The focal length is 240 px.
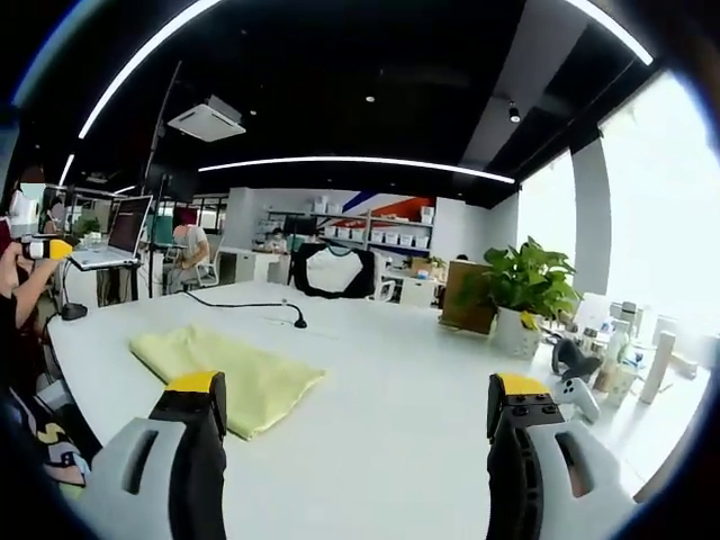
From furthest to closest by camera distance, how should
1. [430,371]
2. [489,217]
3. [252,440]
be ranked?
[489,217]
[430,371]
[252,440]

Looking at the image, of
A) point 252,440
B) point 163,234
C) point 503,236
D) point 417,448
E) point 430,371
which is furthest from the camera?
point 503,236

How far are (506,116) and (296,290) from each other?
283.9 cm

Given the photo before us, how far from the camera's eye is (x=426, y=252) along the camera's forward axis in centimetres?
504.4

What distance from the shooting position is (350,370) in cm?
44.2

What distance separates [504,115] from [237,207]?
6.35 meters

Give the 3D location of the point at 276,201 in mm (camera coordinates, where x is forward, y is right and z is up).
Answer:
(5829, -2131, 1777)

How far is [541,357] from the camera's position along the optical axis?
0.53 metres

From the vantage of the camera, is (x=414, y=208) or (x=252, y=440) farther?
(x=414, y=208)

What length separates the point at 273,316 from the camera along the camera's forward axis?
2.337 ft

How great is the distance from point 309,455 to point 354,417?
0.329 ft

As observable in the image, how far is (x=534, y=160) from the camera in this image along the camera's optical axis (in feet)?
8.67

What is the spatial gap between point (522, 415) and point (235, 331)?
60.8 cm

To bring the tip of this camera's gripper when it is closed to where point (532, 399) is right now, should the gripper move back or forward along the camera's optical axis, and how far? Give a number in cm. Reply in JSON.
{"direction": "back", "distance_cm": 6.0}

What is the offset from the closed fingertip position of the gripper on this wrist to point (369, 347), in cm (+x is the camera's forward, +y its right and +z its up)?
(45.8, 2.0, -14.4)

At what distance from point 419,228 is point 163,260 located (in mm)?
4801

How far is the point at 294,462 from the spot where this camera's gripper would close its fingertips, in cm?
18.8

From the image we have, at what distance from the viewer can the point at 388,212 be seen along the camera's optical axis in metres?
5.37

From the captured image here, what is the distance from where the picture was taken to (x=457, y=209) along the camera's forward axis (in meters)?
5.03

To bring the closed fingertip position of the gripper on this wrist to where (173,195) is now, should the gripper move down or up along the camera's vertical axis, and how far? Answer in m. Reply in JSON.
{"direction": "up", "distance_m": 0.725}

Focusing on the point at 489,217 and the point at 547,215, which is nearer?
the point at 547,215

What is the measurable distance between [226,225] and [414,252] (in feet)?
16.33

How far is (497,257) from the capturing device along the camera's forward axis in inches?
27.22

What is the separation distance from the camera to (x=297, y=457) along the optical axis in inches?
7.86

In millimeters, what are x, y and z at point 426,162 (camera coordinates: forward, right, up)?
(3497, 1143, 1752)

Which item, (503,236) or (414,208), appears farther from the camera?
(414,208)

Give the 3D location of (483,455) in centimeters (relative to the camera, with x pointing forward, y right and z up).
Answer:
(20.5, 16.5, -24.3)
